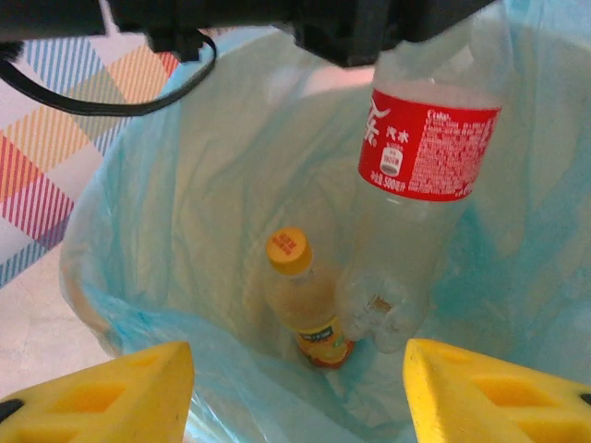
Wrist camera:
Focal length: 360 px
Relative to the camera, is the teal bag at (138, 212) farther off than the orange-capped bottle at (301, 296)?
No
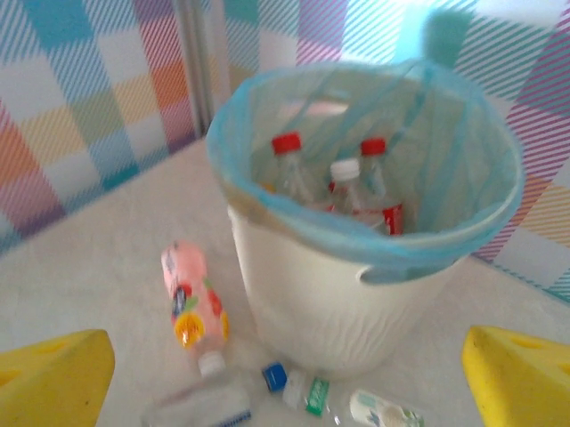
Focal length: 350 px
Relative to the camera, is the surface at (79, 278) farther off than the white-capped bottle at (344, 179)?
Yes
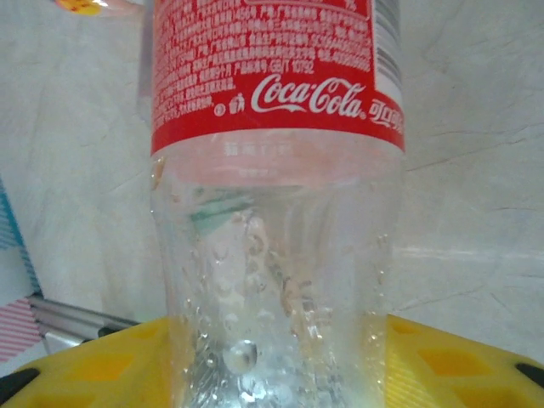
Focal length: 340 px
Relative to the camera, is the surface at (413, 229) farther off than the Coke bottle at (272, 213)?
Yes
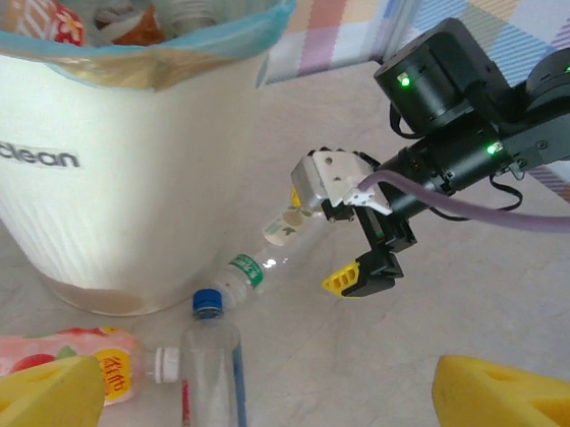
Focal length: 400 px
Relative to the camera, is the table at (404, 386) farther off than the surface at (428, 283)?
No
